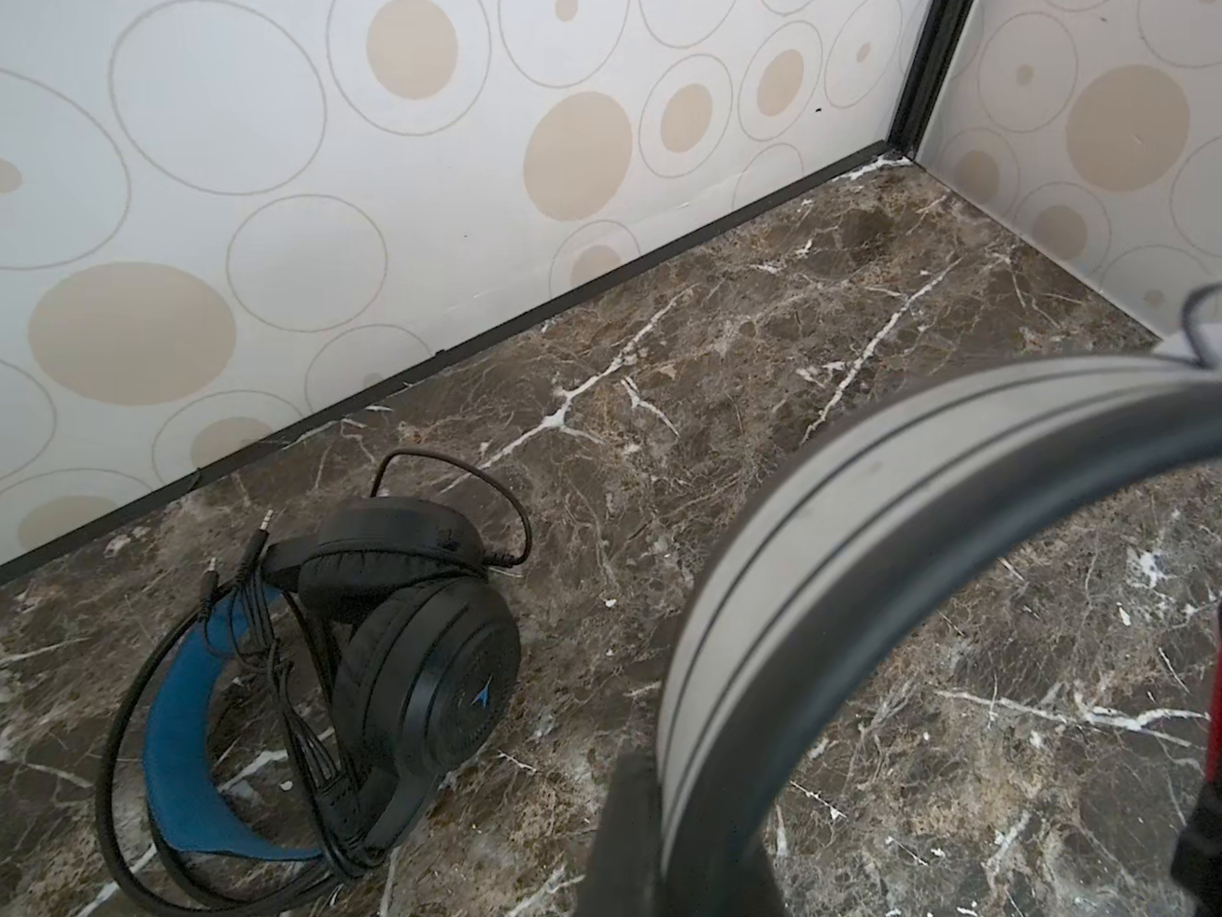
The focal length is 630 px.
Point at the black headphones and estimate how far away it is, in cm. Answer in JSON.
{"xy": [386, 576], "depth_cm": 33.1}
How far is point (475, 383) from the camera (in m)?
0.52
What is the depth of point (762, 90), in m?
0.60
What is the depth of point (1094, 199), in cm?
63.4
